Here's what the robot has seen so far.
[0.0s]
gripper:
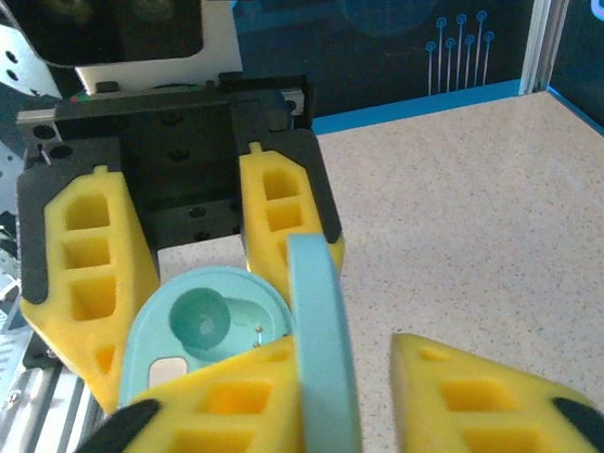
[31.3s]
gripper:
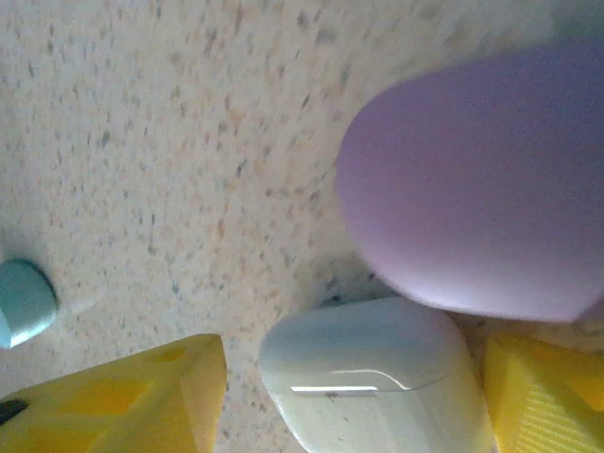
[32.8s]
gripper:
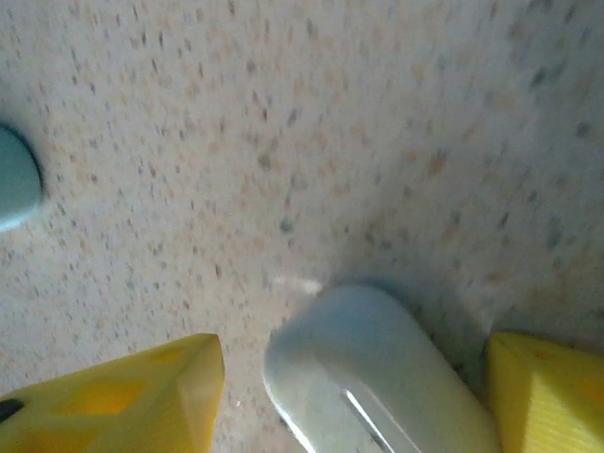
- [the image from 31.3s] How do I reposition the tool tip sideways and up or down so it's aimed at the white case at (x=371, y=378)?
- Right by 0.004 metres, then down by 0.002 metres.
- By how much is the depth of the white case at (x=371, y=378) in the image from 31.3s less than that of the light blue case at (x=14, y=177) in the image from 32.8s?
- 0.056 metres.
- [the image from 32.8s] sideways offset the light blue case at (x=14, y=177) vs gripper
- Left by 0.117 metres.
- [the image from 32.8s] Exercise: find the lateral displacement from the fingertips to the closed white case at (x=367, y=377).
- Right by 0.003 metres.
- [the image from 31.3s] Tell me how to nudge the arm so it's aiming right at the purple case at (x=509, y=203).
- Right by 0.022 metres, then up by 0.045 metres.
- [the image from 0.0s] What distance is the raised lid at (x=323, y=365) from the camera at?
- ~0.071 metres.
